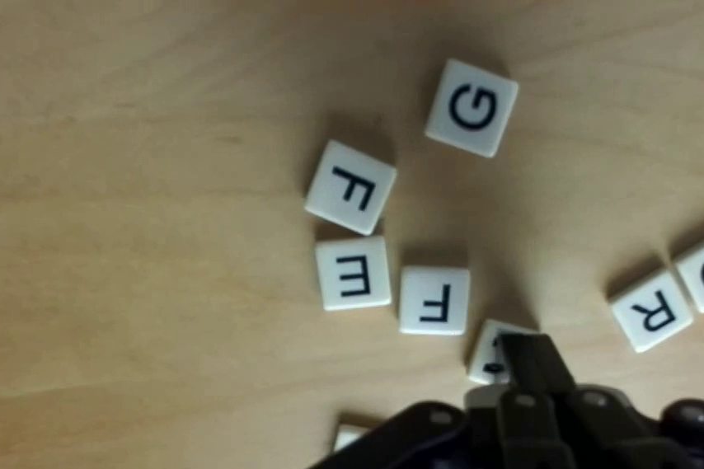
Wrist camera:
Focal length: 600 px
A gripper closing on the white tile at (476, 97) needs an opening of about 0.018 meters.
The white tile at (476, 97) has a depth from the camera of 0.146 meters.
